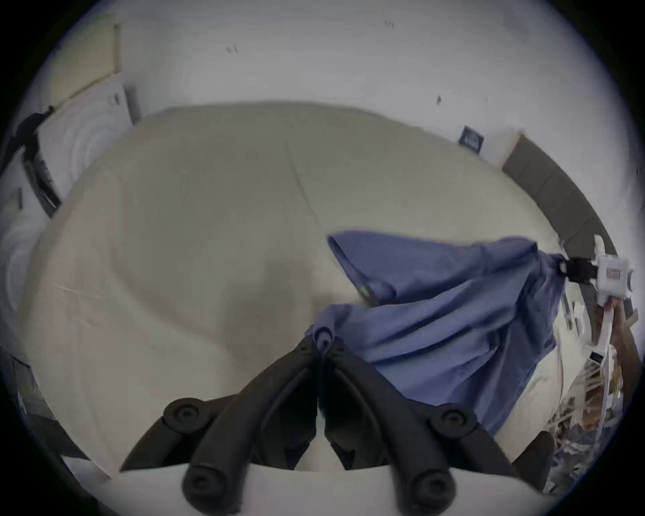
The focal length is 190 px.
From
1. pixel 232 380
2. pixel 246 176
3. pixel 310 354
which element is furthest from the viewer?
pixel 246 176

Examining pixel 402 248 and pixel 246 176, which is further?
pixel 246 176

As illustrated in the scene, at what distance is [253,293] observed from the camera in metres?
0.166

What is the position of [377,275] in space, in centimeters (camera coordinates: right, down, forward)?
(5.6, 1.8, 18.8)

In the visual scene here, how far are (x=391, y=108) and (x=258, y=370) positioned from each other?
104.1 cm

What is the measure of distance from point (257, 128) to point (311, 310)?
0.433 metres

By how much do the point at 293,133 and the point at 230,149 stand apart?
14.8 centimetres

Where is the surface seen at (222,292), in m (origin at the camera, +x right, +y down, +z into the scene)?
(-0.093, 0.032, 0.160)

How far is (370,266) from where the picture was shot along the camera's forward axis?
7.59 inches

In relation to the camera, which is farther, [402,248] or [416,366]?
[402,248]

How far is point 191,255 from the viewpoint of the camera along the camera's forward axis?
17.3cm

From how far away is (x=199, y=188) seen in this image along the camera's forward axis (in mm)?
227

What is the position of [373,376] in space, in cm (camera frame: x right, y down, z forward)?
(2.1, 4.9, 6.8)

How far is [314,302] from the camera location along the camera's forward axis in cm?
17.1

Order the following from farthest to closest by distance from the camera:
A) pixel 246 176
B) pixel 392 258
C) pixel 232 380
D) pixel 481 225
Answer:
pixel 481 225 → pixel 246 176 → pixel 392 258 → pixel 232 380

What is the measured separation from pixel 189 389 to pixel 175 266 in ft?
0.404

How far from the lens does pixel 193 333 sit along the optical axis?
0.136 meters

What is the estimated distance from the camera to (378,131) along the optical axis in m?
0.490

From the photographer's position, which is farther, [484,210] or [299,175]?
[484,210]

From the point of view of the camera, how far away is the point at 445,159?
19.18 inches

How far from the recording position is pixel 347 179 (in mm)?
282

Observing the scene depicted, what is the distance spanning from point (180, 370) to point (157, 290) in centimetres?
8.3

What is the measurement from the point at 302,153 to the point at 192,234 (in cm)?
23.3
